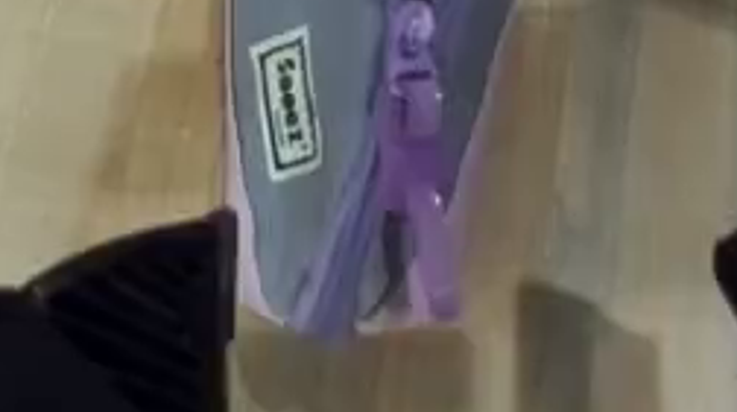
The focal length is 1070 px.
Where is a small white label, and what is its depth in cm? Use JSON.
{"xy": [285, 56], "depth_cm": 29.0}
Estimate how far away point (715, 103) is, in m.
0.356
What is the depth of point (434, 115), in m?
0.257
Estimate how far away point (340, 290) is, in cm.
28.4
